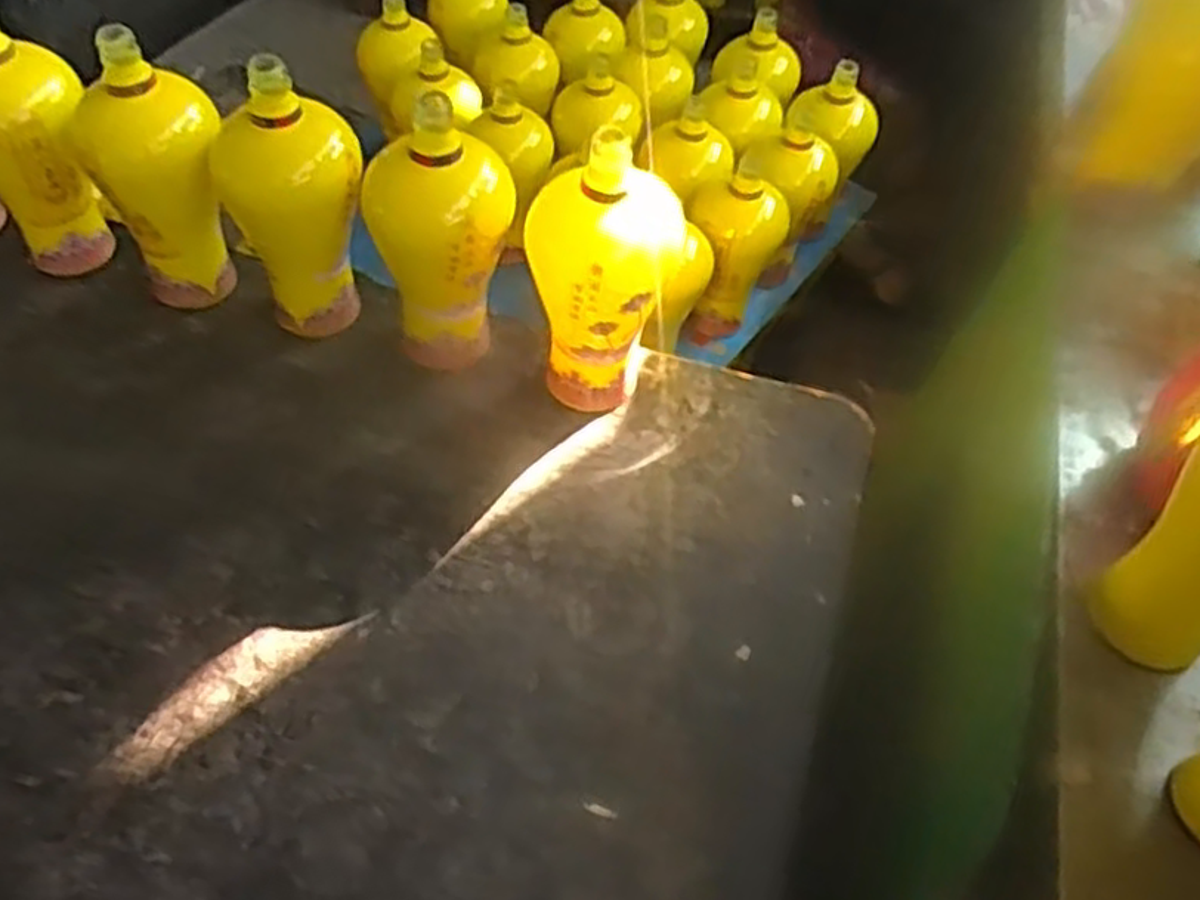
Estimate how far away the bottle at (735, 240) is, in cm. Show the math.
Endpoints: (744, 157), (698, 345)
True span ≈ 23.6 cm
Span in pixels = sqrt((744 - 698)^2 + (345 - 157)^2) = 194 px
Focal length ≈ 970 px
Depth = focal length * true span / span in pixels = 970 * 23.6 / 194 = 118.0 cm
